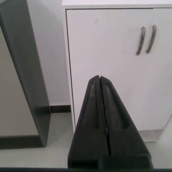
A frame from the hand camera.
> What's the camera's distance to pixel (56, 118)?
about 100.1 cm
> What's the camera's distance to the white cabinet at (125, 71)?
about 54.4 cm
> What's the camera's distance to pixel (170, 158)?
about 82.6 cm
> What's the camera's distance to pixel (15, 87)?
about 56.8 cm
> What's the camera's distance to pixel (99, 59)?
about 51.0 cm
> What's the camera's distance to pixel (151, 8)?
about 41.8 cm
